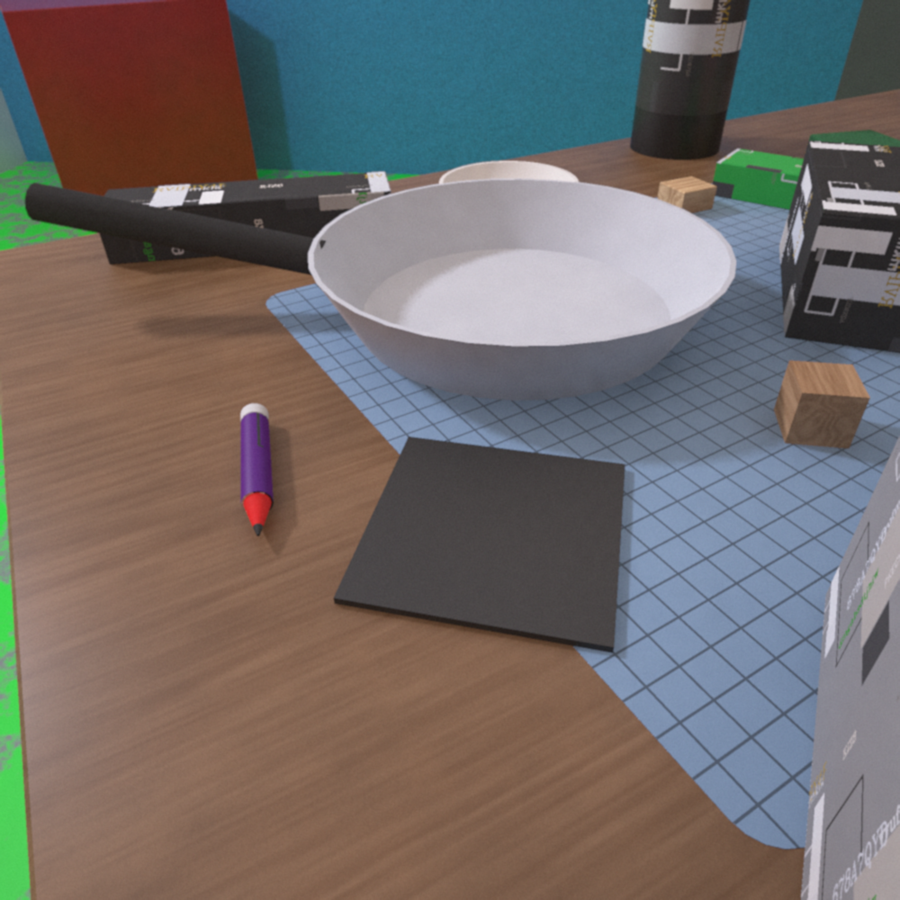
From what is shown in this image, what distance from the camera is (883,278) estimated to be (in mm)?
371

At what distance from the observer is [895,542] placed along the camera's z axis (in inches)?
7.27

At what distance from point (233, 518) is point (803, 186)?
1.316 feet

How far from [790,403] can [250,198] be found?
37.8cm

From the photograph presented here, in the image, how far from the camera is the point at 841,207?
366mm

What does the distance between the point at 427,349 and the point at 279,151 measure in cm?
357.8

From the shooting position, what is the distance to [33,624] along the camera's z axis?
253 mm

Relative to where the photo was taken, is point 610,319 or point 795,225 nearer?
point 610,319

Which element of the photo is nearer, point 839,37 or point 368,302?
point 368,302

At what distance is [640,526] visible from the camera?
0.941 feet

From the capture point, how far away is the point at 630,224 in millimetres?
473

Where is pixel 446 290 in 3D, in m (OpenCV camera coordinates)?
(-0.002, -0.103, 0.455)

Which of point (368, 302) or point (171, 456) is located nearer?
point (171, 456)

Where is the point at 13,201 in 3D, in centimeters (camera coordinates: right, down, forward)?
(-200.6, -114.2, 325.1)

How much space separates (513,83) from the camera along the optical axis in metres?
3.150

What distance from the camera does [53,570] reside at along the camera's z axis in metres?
0.274

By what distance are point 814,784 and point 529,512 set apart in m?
0.134
